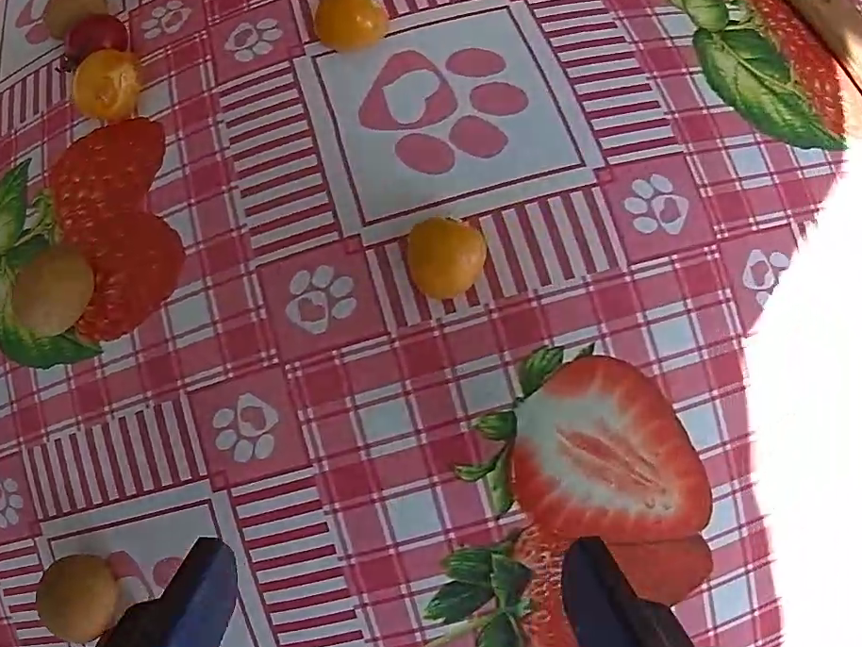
What does the yellow fruit at column 445, row 251 measure across? Use a full sentence. From the image, the width of the yellow fruit at column 445, row 251 is estimated at 1.9 centimeters.
How far are the yellow fruit at column 445, row 251 and the red fruit at column 602, row 456 from each other? Use a full sentence. Measured point to point, the yellow fruit at column 445, row 251 and the red fruit at column 602, row 456 are 6.6 centimeters apart.
